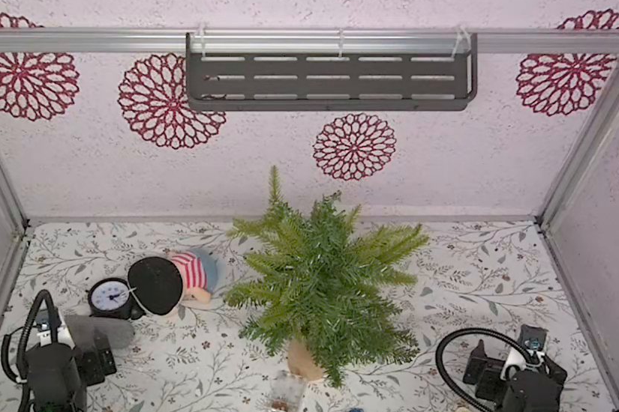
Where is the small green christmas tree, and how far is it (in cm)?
(325, 284), 75.8 cm
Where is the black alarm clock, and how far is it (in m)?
(107, 297), 1.077 m
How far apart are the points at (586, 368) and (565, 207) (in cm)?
39.6
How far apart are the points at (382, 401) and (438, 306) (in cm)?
24.8
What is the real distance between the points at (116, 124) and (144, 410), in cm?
54.7
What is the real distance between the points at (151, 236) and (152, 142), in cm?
20.3
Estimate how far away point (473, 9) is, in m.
0.92
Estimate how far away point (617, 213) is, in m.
1.04
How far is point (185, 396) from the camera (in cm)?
96.9
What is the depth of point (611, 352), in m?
1.08
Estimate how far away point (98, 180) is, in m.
1.19
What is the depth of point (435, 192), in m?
1.24
